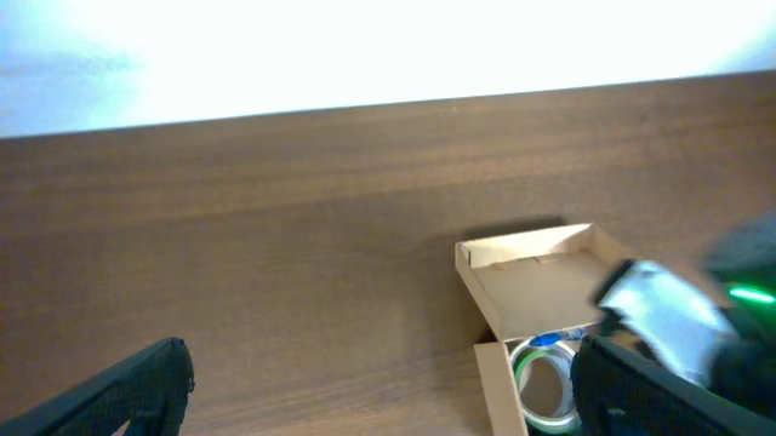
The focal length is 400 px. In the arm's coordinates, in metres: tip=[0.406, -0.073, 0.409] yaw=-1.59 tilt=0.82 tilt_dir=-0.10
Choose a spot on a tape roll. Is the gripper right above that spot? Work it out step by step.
Tape roll: pixel (526, 351)
Going straight down, the gripper lands at: (359, 364)
Gap right in the picture ~ 0.198 m
Gap up in the picture ~ 0.016 m
Picture right, in the arm's axes = (cos(yaw), sin(yaw)) = (cos(-1.59), sin(-1.59)) = (-0.019, -1.000)
Picture up, in the arm's axes = (-sin(yaw), cos(yaw)) = (1.000, -0.019)
Move = gap right * picture right + gap up * picture up = 0.198 * (-0.019, -1.000) + 0.016 * (1.000, -0.019) = (0.012, -0.198) m
New position = tip + move = (0.406, -0.073) + (0.012, -0.198) = (0.418, -0.271) m
Distance to move = sqrt(0.012**2 + (-0.198)**2) = 0.198 m
Lined up (within 0.02 m)? 0.198 >= 0.02, so no
